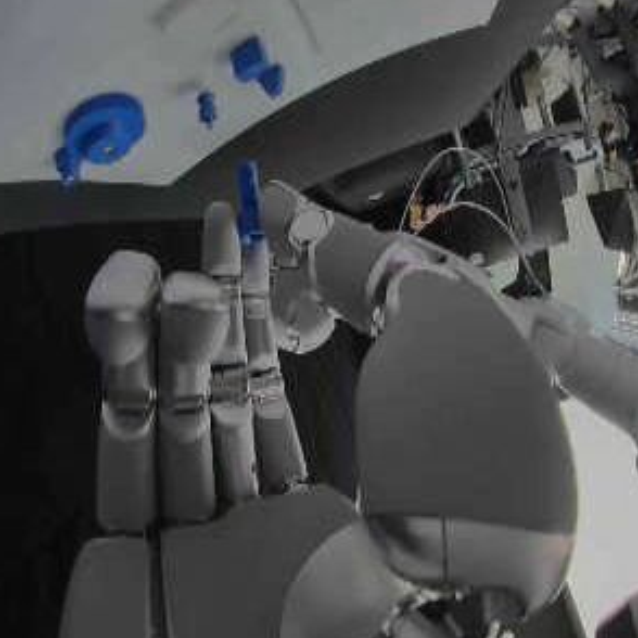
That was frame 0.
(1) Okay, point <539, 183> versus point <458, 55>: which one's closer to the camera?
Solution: point <458, 55>
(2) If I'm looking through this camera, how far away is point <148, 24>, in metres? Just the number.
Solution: 0.110
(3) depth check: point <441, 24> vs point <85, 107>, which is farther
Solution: point <441, 24>
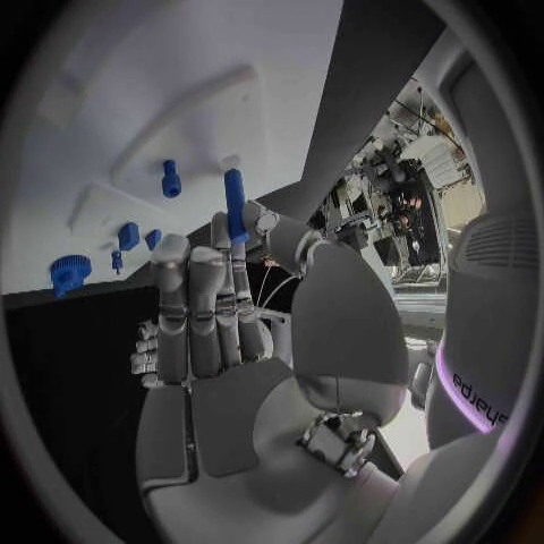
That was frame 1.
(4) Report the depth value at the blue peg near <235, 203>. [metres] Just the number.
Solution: 0.122
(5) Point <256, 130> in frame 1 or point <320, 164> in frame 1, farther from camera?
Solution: point <320, 164> in frame 1
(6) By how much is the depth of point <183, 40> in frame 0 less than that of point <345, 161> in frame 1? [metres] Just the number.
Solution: 0.070
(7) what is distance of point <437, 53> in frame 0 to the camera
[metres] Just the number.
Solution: 0.249
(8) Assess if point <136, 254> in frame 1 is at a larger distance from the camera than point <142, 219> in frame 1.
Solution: Yes
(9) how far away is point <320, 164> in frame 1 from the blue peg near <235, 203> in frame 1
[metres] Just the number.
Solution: 0.150
